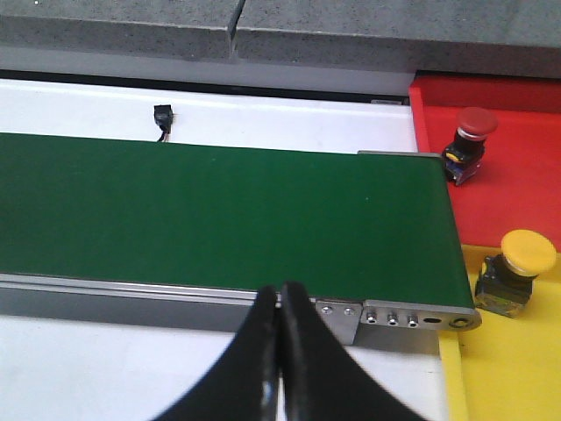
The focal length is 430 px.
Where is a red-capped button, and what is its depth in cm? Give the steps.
Location: (476, 120)
Edge pixels: (458, 121), (497, 121)
Size in the image = 497 - 458 = 39 px
Real size ≈ 3.6 cm
Depth = focal length · real size / size in the image = 430 · 3.6 / 39 = 39.7 cm
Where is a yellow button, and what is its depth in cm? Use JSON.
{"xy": [532, 254], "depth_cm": 31.6}
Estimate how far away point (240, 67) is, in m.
0.548
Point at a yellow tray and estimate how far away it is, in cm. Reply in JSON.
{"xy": [501, 364], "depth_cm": 33.9}
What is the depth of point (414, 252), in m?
0.328
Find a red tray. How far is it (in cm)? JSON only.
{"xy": [513, 193], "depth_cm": 45.3}
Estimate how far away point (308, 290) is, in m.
0.308
